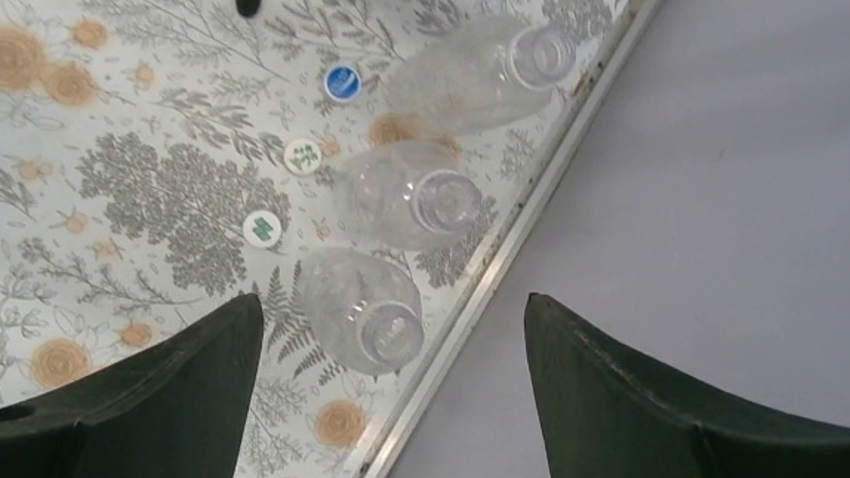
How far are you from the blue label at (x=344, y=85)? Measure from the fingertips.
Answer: 32.5 cm
